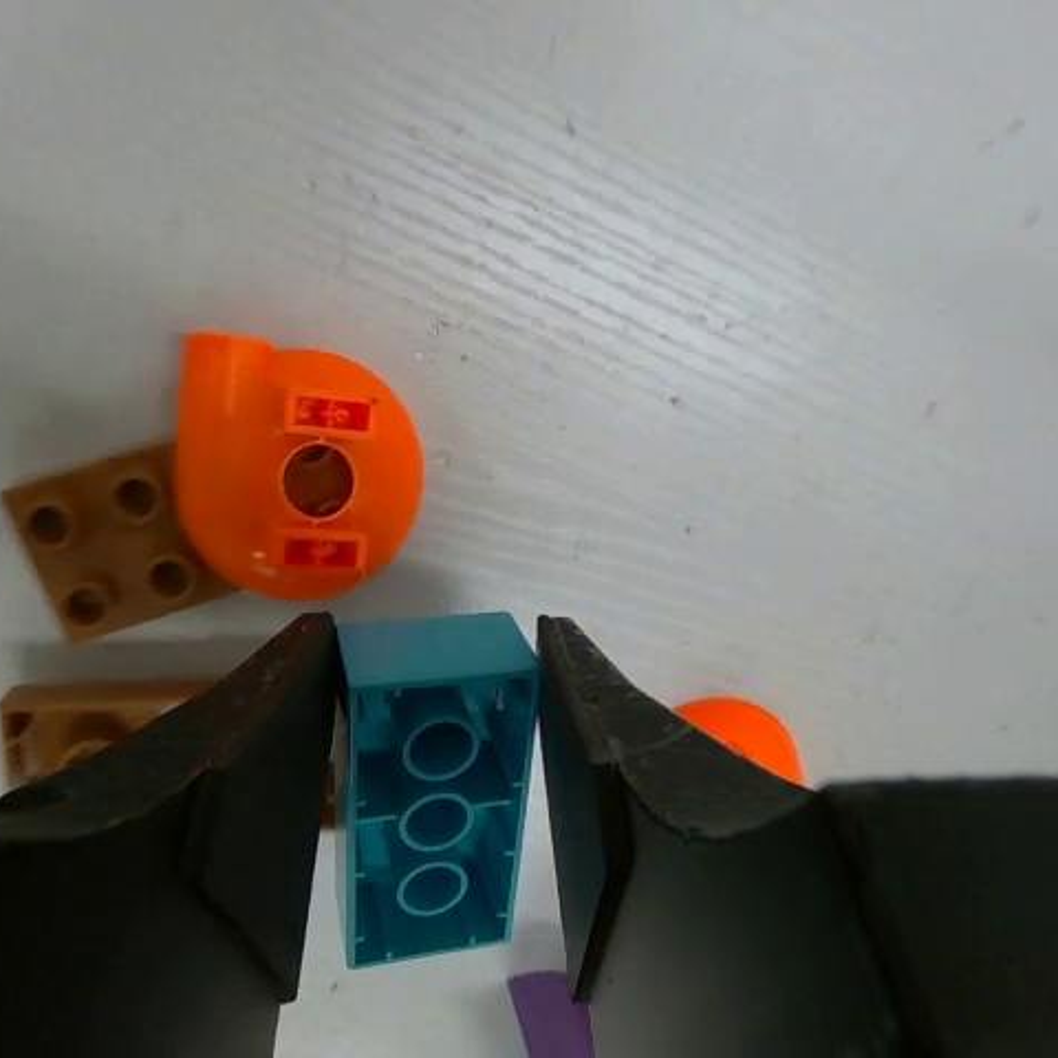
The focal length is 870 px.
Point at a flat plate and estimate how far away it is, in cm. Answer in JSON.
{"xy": [109, 536], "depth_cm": 15.7}
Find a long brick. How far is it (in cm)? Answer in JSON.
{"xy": [435, 816], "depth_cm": 14.5}
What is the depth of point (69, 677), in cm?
17.2
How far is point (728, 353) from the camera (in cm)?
17.8
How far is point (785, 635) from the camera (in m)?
0.197
